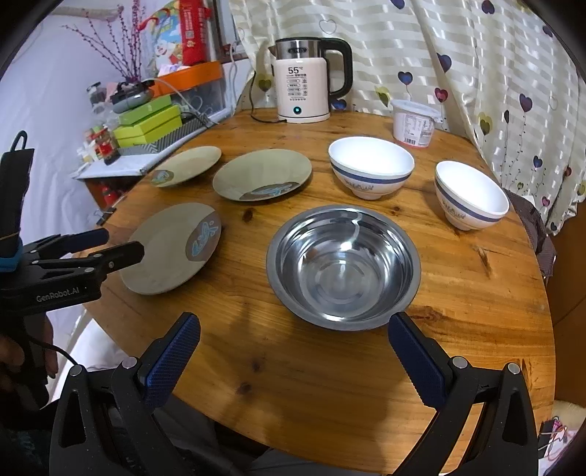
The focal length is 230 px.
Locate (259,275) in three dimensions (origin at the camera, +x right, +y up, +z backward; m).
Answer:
(-0.033, -0.027, -0.222)

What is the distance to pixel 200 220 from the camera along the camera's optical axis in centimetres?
27.5

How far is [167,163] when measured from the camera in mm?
400

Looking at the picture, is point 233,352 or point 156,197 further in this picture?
point 156,197

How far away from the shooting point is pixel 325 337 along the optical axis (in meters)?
0.175

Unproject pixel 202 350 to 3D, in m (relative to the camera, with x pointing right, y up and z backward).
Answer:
(-0.080, -0.090, -0.174)

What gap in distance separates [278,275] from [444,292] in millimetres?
166

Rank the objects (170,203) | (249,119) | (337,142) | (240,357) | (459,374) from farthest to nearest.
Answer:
(249,119), (170,203), (337,142), (240,357), (459,374)

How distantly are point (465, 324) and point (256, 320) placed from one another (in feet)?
0.659

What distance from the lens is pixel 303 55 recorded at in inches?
15.40

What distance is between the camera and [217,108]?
72.3 centimetres

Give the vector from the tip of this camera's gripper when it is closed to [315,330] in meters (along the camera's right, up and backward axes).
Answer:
(0.018, -0.032, -0.051)

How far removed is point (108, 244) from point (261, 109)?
2.081ft

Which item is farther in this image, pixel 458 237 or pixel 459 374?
pixel 458 237

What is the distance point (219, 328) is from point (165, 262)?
0.115 metres

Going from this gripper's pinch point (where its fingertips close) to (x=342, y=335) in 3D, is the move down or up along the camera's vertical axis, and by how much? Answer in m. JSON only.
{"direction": "down", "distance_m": 0.036}

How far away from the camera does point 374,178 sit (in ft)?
0.738

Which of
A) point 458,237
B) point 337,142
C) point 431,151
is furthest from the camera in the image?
point 431,151

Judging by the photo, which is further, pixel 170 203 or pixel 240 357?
pixel 170 203

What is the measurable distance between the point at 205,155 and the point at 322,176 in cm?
24.4

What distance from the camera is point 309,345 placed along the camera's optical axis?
0.564ft

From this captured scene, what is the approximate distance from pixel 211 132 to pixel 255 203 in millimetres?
398

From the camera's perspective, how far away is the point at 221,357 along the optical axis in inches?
6.67

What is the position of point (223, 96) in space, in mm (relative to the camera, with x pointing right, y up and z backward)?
(-276, 604, -718)

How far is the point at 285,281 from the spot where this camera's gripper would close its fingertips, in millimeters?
51

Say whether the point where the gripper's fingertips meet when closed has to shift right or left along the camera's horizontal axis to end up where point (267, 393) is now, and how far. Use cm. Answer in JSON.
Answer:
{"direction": "left", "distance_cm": 2.0}

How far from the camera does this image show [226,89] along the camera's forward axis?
70.5cm
